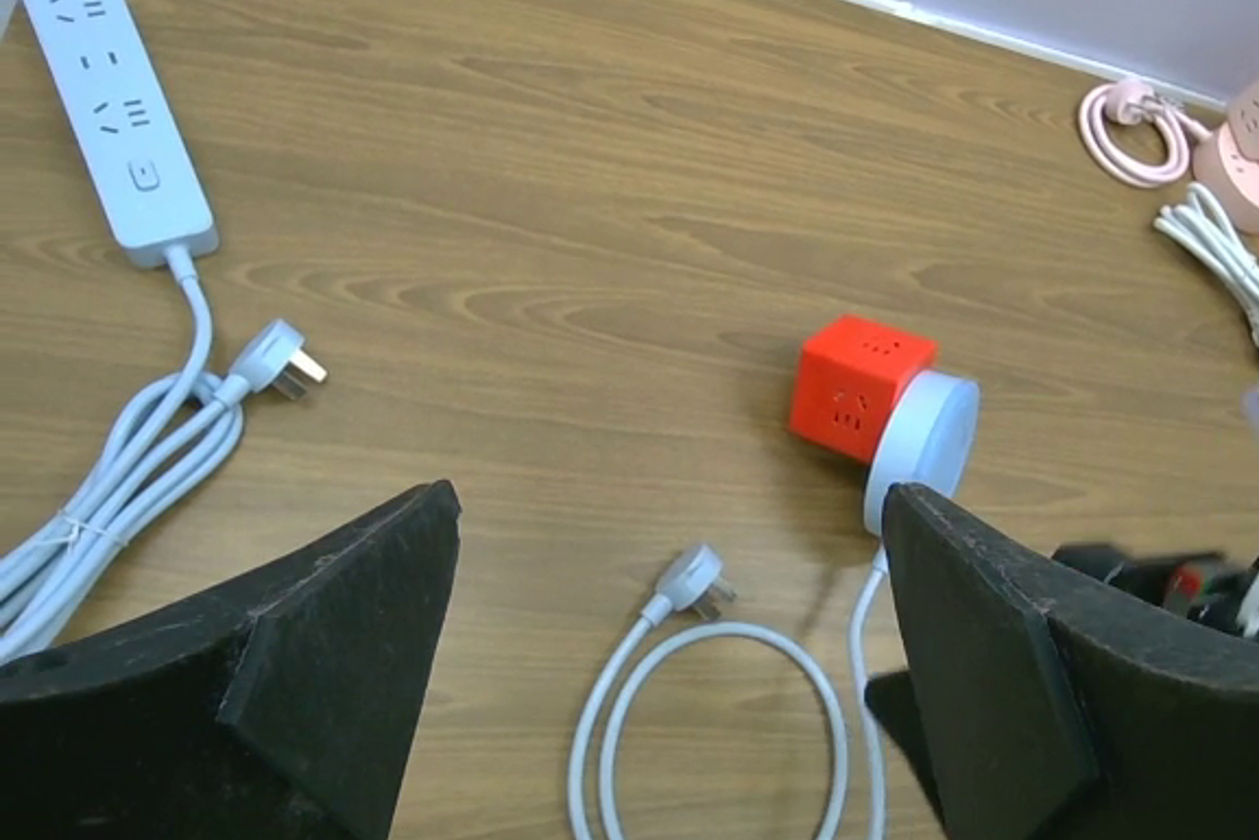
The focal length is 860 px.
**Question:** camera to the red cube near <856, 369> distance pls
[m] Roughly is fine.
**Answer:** 0.45 m

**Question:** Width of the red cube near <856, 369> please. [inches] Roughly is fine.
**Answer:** 2 in

